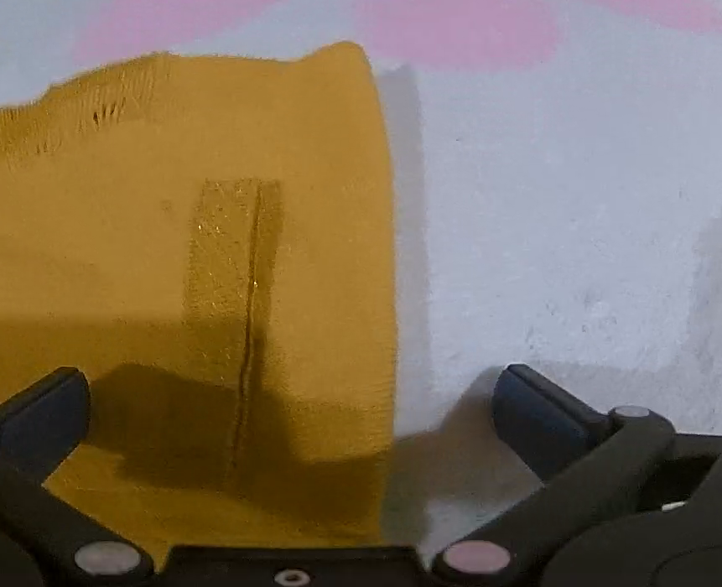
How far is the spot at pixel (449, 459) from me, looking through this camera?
13.6cm
